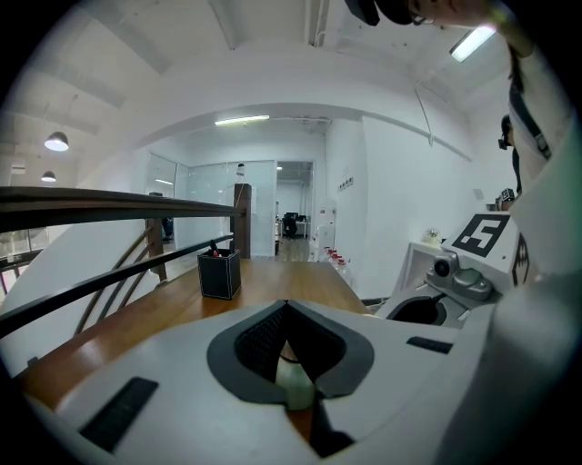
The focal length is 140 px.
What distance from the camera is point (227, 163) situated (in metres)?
3.159

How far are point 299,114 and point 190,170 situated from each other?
11.373 ft

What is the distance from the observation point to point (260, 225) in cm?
342.0

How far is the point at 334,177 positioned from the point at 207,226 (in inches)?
129.38

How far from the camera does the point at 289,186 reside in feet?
16.760

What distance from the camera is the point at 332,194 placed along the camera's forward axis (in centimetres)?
261.6

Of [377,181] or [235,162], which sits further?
[235,162]

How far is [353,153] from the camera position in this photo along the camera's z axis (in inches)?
61.13

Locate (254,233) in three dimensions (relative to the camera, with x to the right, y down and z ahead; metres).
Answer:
(-0.919, 0.034, 3.449)

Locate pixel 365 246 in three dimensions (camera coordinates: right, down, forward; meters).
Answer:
(0.791, 0.149, 1.338)

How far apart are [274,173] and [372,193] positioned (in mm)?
2559

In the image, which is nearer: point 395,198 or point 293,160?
point 395,198

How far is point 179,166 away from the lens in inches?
112.39

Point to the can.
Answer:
(296, 388)

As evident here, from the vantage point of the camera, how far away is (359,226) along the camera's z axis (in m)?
1.460

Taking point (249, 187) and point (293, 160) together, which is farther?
point (293, 160)

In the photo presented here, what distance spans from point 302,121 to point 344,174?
2.041 m

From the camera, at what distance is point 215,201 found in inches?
129.76
